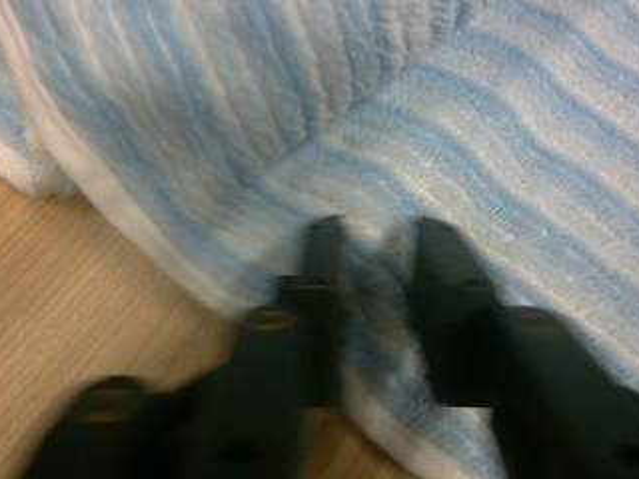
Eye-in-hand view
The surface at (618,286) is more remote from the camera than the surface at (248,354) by 5.8 cm.
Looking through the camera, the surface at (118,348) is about 9.3 cm away.
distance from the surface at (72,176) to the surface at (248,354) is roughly 6.2 cm
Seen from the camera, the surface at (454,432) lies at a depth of 9.2 cm.
